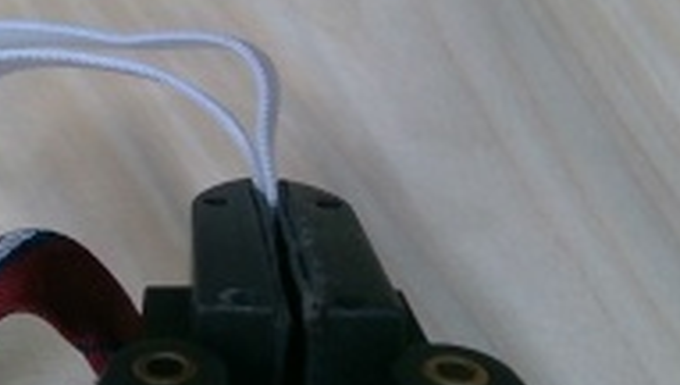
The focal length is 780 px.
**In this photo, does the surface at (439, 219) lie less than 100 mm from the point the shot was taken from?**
no

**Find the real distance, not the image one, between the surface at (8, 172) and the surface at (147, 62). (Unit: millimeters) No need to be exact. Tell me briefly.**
About 34 mm.

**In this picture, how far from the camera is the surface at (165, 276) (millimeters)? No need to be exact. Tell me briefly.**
Approximately 141 mm.

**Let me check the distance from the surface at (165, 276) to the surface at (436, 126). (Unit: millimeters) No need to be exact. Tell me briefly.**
Around 58 mm, point to point.

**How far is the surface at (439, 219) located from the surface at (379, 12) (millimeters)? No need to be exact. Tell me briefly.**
Best guess: 41 mm.

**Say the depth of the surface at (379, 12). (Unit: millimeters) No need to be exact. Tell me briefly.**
153 mm, roughly.

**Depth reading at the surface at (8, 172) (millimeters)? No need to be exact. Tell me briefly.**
About 138 mm.

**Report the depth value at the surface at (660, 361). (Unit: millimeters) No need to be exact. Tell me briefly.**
Looks like 156 mm.

